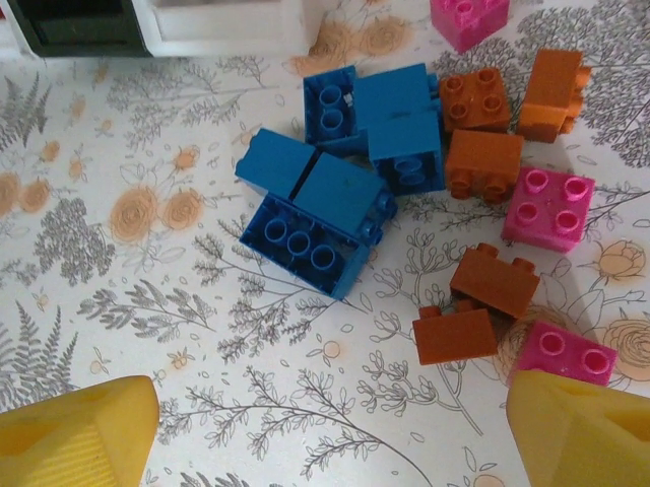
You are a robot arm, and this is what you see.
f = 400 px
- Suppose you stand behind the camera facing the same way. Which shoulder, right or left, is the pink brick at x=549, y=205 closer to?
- right
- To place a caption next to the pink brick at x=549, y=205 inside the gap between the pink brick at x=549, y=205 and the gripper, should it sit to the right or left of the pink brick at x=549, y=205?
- left
